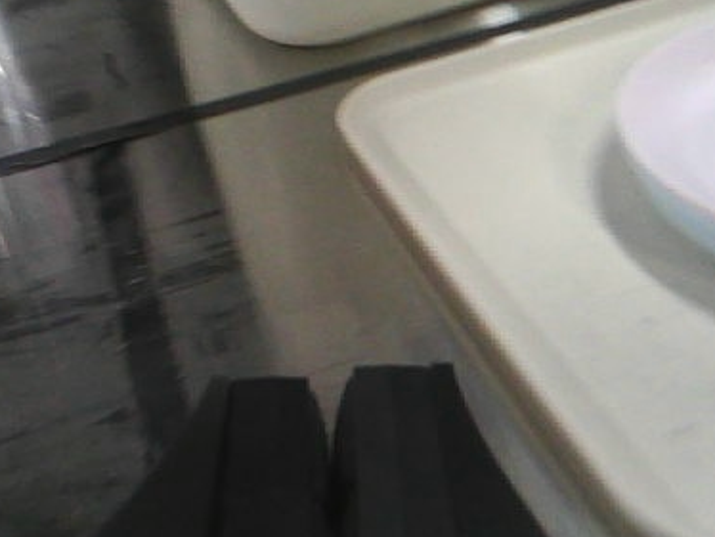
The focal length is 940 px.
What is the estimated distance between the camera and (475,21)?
0.478 meters

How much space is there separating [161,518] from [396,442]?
0.025 meters

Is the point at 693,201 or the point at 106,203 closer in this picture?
the point at 693,201

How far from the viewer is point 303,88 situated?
1.463ft

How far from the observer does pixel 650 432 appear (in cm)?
26.0

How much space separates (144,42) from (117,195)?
0.156 metres

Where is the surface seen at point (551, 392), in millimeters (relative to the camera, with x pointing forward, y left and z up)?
(269, -54, -35)

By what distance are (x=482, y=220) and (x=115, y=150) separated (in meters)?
0.179

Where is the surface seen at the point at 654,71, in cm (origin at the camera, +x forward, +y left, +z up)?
(37.4, -11.8, 7.8)

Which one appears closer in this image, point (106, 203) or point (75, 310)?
point (75, 310)

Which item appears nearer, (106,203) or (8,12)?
(106,203)

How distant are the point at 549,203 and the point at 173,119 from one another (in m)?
0.189

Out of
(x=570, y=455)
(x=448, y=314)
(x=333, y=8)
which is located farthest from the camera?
(x=333, y=8)

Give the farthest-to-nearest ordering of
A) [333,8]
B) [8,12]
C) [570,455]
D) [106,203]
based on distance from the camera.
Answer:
[8,12]
[333,8]
[106,203]
[570,455]

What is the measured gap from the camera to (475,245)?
33.1cm

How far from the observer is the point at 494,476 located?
0.094 m

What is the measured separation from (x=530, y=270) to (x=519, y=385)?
5.3 cm

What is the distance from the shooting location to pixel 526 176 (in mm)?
361

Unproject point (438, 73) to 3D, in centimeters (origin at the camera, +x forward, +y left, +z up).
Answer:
(42.0, -3.7, 8.8)

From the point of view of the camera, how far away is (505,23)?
47.2cm

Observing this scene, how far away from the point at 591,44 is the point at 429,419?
1.207 feet

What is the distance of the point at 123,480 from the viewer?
10.61 inches

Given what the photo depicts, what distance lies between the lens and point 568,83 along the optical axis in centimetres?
41.1
